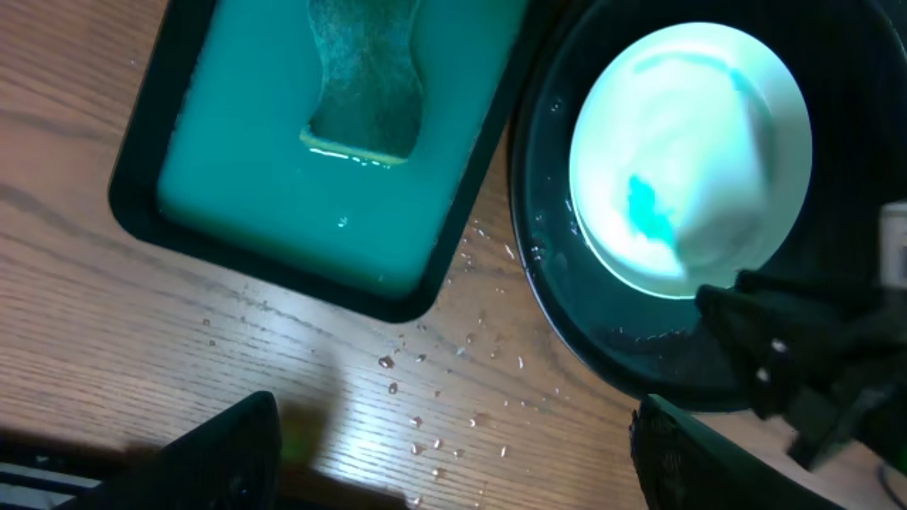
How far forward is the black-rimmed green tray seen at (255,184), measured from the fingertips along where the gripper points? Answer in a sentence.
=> The black-rimmed green tray seen at (255,184) is 20.5cm ahead.
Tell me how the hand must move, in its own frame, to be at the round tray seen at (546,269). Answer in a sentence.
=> The TCP reaches the round tray seen at (546,269) after a tool-frame translation of 6.3cm right, 8.0cm down and 21.7cm forward.
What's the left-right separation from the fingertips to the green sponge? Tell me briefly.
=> Best guess: 5.2cm left.
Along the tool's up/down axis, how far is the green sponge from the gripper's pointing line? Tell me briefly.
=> A correction of 4.7cm up.
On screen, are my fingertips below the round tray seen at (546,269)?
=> Yes.
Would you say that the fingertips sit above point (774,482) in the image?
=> Yes.
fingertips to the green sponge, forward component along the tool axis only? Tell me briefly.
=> 21.5cm in the pointing direction.
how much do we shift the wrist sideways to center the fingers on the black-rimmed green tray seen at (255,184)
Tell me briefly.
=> Roughly 12.5cm left for the black-rimmed green tray seen at (255,184).
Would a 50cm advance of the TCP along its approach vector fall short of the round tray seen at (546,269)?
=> No.
